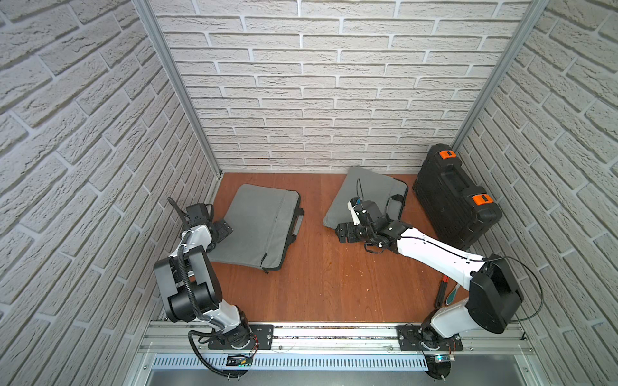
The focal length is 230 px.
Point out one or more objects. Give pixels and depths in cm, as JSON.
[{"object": "black tool case orange latches", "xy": [455, 207], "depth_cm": 85.5}]
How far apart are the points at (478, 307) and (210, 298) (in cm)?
52.3
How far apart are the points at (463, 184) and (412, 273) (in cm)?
38.4
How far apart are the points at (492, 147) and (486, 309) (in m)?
0.707
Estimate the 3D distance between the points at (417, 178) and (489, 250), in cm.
39.9
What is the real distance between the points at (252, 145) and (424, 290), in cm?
97.3
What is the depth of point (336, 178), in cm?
120.9
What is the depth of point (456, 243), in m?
0.871
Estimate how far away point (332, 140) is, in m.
1.126
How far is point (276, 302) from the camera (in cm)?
82.9
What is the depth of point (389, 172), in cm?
125.9
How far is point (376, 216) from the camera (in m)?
0.660
